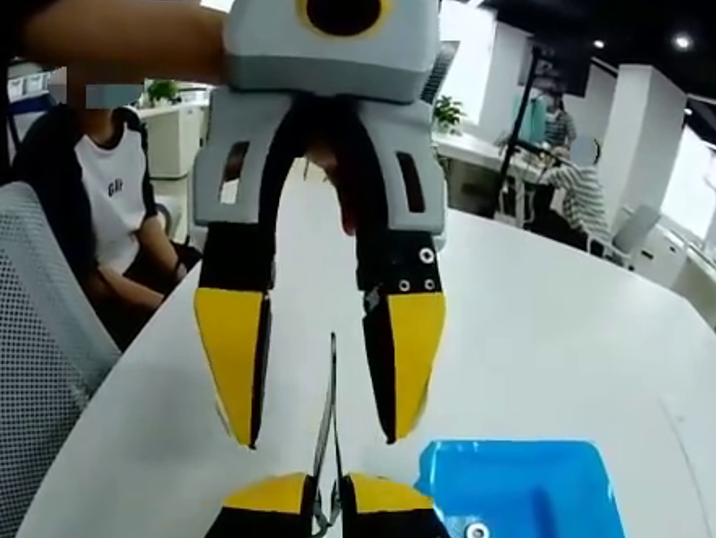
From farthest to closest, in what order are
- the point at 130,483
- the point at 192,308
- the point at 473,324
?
1. the point at 473,324
2. the point at 192,308
3. the point at 130,483

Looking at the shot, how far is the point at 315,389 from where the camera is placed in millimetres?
230

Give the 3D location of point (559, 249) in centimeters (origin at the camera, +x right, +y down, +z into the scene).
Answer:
(42.5, -5.5, 63.9)

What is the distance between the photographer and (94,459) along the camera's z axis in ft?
0.453

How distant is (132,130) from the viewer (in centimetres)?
61.3

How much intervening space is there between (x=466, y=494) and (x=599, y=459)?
0.290 ft

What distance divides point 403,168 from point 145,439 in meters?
0.207

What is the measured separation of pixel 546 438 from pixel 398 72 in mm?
267

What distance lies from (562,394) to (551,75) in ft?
5.932

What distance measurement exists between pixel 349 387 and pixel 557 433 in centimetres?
18.0

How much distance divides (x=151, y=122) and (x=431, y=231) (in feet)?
11.448

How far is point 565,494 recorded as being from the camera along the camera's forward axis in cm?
15.5

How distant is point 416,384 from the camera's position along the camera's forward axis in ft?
0.342

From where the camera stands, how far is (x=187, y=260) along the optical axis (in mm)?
757

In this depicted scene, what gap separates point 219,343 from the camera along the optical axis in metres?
0.094

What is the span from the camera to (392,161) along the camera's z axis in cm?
12.5

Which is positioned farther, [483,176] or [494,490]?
[483,176]

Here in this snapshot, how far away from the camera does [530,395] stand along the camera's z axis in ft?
0.850

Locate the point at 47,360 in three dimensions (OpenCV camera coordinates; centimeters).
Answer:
(-21.9, 5.5, 16.3)

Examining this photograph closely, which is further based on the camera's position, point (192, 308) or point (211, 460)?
point (192, 308)

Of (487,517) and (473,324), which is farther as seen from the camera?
(473,324)

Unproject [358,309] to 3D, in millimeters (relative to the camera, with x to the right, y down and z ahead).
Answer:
(0, 38, 322)

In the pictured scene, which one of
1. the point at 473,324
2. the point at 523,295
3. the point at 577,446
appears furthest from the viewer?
the point at 523,295
